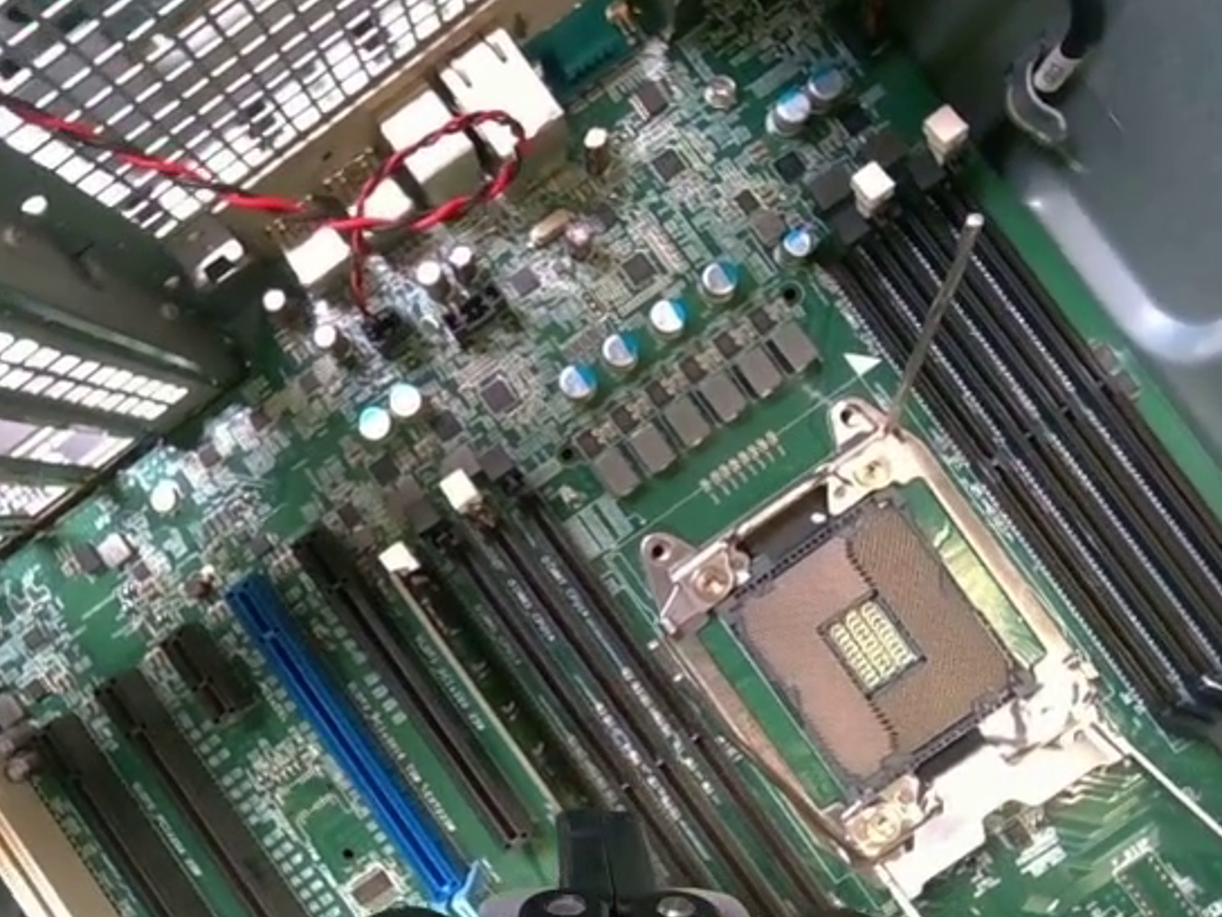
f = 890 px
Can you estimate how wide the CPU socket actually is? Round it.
I'd estimate 8 cm.
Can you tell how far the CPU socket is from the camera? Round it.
Looks like 21 cm.
